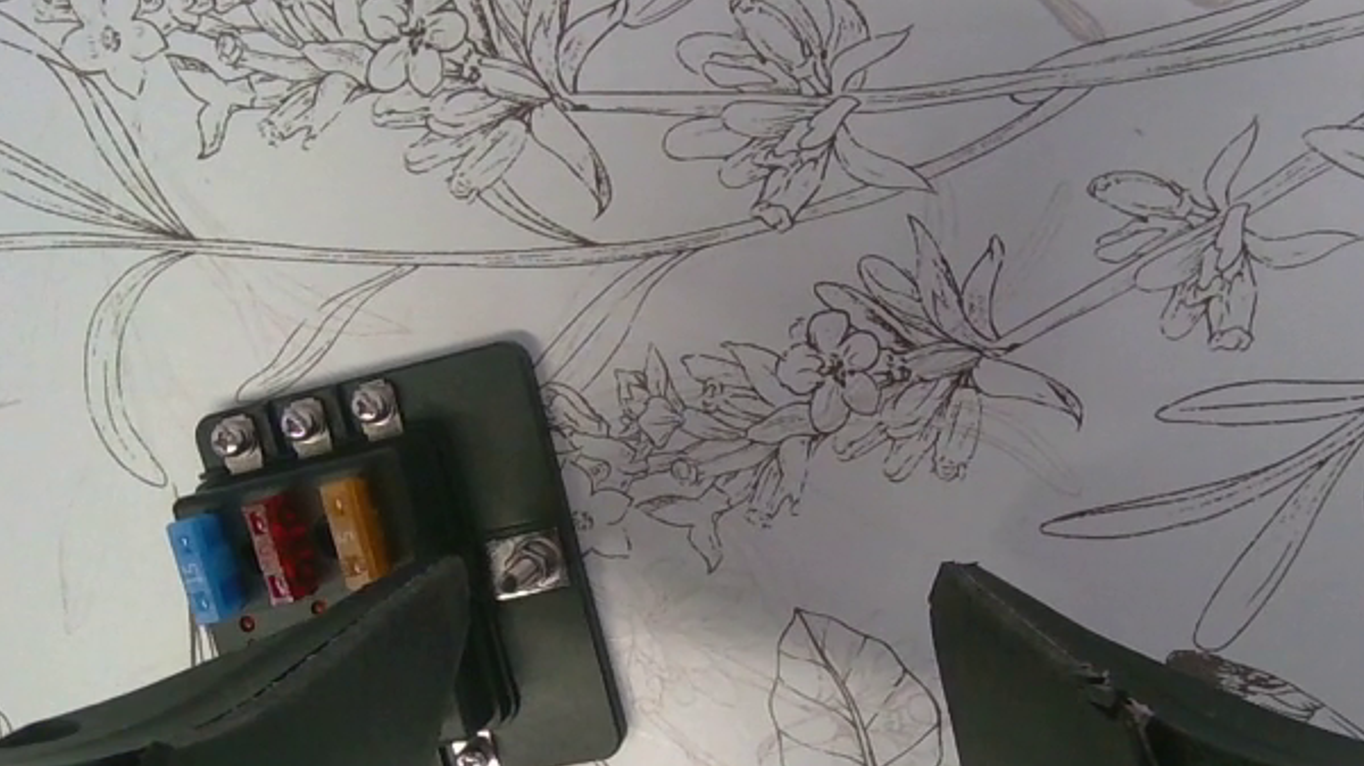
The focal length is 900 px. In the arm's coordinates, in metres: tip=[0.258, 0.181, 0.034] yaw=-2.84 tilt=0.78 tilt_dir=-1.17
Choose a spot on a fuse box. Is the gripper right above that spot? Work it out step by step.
Fuse box: at (348, 480)
Where the gripper would land: (697, 550)
Gap right in the image ≈ -0.057 m
Gap up in the image ≈ 0.017 m
Image right, in the arm's axes = (cos(yaw), sin(yaw)) = (cos(-2.84), sin(-2.84)) = (-0.955, -0.297)
Image up, in the arm's axes = (-sin(yaw), cos(yaw)) = (0.297, -0.955)
Move = gap right × image right + gap up × image up = -0.057 × (-0.955, -0.297) + 0.017 × (0.297, -0.955) = (0.059, 0.001) m
New position = tip + move = (0.258, 0.181) + (0.059, 0.001) = (0.317, 0.182) m
Length of the move = √(0.059² + 0.001²) = 0.059 m
Lined up (within 0.02 m)? 0.059 ≥ 0.02, so no
